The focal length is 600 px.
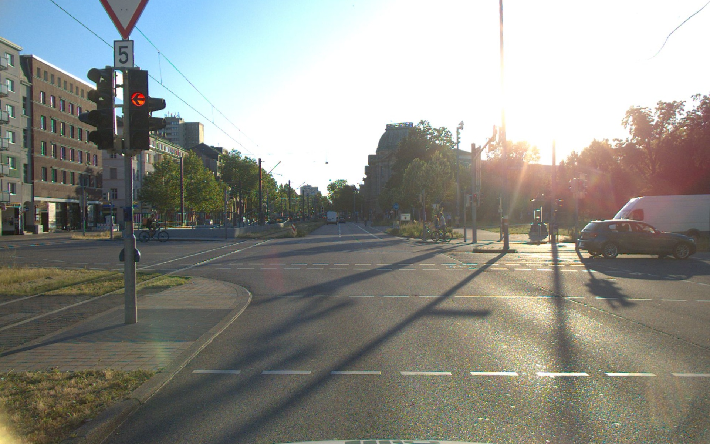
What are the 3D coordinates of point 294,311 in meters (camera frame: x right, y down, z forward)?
(-1.07, 1.44, 9.68)

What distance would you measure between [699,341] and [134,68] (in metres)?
8.42

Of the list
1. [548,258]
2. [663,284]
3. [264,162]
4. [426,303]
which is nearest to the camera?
[426,303]

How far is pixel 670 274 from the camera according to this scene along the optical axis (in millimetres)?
17233

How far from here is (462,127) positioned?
73.2m

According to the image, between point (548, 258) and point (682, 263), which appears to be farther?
point (548, 258)

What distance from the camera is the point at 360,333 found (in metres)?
7.92

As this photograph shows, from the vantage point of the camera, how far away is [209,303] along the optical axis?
10628 mm

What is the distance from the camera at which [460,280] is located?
1485 centimetres

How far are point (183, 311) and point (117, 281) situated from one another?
607 centimetres

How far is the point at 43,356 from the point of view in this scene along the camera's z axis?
654 cm

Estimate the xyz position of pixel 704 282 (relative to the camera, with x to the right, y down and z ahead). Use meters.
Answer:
(8.87, 1.57, 15.42)

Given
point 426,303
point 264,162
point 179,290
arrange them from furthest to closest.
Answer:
1. point 264,162
2. point 179,290
3. point 426,303

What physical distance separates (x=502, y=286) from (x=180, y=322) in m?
7.55

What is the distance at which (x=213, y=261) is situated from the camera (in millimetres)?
21545

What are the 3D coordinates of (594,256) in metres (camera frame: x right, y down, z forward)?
(8.96, 1.38, 22.84)

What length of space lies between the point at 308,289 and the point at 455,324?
15.8ft

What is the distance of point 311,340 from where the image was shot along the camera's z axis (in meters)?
7.52

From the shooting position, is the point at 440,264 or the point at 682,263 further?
the point at 682,263

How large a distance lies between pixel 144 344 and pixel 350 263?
43.0ft

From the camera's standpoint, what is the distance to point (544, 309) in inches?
402

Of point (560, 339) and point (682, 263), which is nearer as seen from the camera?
point (560, 339)

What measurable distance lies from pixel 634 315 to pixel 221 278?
32.3 ft
